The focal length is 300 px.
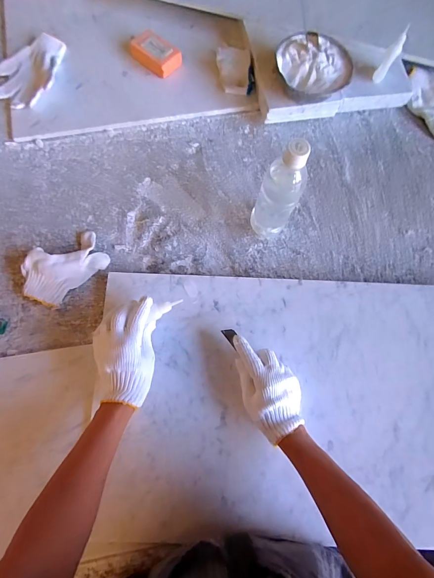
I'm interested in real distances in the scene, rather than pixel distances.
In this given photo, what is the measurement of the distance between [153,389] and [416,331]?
0.452m

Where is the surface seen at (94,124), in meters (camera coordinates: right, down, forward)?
(-0.254, -0.339, 0.620)

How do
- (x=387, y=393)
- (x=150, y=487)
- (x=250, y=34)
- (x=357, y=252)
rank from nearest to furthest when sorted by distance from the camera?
1. (x=150, y=487)
2. (x=387, y=393)
3. (x=357, y=252)
4. (x=250, y=34)

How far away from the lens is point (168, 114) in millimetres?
629

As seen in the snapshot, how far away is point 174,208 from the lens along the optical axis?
58.4 centimetres

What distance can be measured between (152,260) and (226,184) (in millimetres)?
213

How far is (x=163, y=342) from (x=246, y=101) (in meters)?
0.528

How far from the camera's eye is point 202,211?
1.915ft

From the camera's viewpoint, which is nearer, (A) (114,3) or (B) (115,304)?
(B) (115,304)

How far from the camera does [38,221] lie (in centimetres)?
56.3

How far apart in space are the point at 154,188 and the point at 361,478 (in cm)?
60.7

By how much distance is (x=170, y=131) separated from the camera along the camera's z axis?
24.40 inches

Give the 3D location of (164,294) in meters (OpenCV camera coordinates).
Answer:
(-0.090, 0.010, 0.514)

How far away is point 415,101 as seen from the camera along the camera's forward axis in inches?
25.63

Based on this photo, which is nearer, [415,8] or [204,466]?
[204,466]

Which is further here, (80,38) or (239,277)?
(80,38)

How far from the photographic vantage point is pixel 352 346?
0.508m

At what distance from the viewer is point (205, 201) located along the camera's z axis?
0.588 meters

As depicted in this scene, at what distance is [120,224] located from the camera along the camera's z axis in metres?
0.568

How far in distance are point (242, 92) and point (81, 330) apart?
57.6 centimetres

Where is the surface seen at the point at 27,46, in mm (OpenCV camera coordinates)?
(-399, -511, 633)

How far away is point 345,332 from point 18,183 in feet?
2.191

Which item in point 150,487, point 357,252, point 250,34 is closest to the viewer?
point 150,487
